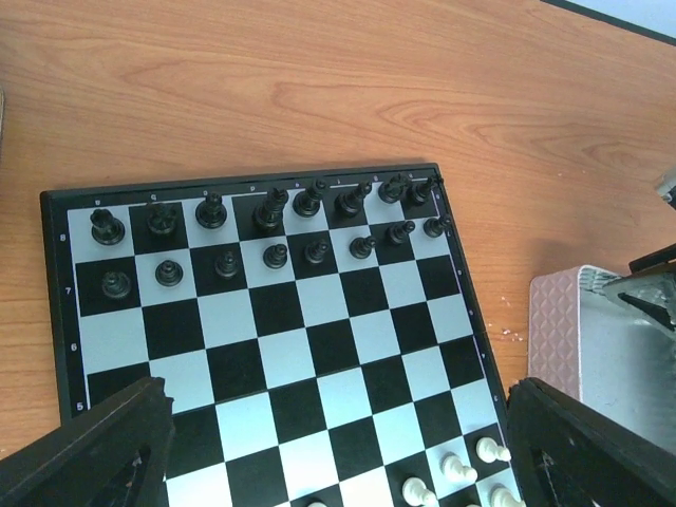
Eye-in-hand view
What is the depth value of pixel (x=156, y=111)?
29.0 centimeters.

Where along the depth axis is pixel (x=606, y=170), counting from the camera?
43.6 centimeters.

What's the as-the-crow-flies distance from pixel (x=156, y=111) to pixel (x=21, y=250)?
12.5 centimeters.

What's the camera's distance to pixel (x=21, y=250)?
24.1 centimeters.

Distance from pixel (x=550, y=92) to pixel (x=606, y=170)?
10.3 centimeters.

